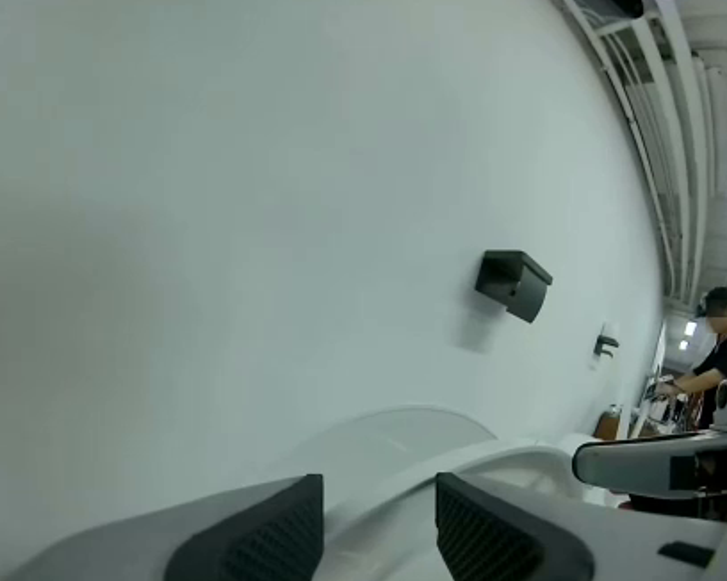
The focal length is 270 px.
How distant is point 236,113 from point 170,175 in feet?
0.41

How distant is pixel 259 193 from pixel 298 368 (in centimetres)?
27.1

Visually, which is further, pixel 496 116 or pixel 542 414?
pixel 542 414

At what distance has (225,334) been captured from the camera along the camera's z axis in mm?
363

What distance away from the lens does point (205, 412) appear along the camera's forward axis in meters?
0.35

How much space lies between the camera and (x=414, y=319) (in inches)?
20.57

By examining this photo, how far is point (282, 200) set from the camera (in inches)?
15.42

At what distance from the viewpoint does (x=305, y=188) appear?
406 mm

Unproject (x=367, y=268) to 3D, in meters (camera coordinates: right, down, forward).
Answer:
(0.007, -0.039, 0.467)

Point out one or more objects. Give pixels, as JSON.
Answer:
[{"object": "seat", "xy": [521, 467]}, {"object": "person", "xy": [717, 357]}]

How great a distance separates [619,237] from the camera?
1180 mm

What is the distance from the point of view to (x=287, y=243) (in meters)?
0.40

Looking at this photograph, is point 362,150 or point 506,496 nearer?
point 506,496

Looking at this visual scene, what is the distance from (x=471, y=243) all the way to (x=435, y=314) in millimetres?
184

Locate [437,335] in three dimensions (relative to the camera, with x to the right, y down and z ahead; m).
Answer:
(0.158, 0.095, 0.556)

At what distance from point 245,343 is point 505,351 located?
2.173ft

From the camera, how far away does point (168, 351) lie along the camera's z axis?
0.33 metres

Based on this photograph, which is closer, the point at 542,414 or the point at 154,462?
the point at 154,462
